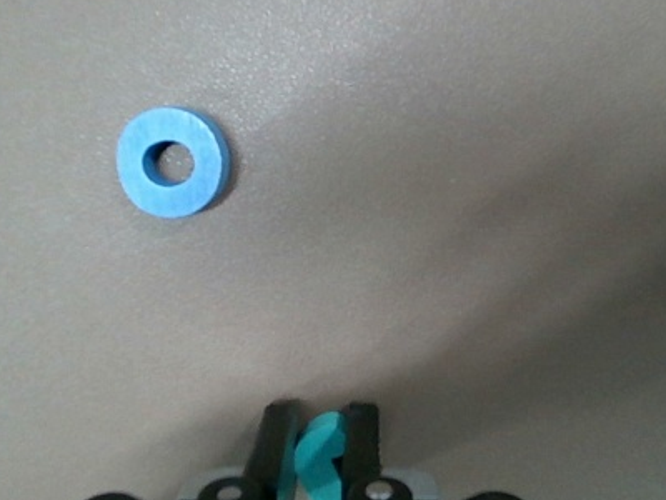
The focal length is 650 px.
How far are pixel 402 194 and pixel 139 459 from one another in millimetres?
94

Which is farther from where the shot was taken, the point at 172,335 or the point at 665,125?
the point at 172,335

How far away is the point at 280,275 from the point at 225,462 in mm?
50

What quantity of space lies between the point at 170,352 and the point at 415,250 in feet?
0.21

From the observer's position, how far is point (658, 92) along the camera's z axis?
0.14 metres

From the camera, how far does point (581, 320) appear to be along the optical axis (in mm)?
151

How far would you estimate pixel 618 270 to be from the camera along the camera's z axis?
148mm

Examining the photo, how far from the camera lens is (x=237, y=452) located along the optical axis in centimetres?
16.6

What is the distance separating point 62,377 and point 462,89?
120 millimetres

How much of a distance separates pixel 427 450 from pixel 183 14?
11.9 centimetres

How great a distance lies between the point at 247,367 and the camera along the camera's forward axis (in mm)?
161

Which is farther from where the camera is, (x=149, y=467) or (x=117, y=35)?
(x=149, y=467)

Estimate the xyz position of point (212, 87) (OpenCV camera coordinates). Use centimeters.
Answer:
(-2.8, -3.8, 14.8)

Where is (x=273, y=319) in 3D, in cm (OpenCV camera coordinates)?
(-1.4, 1.6, 15.8)

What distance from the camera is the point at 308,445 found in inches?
6.11

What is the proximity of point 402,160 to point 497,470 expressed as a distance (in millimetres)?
79

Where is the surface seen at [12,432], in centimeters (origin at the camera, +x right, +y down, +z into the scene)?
(-8.1, 4.6, 17.0)

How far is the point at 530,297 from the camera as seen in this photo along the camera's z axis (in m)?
0.15

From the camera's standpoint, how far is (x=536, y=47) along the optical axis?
0.456 feet

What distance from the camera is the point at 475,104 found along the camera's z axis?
14.3 cm
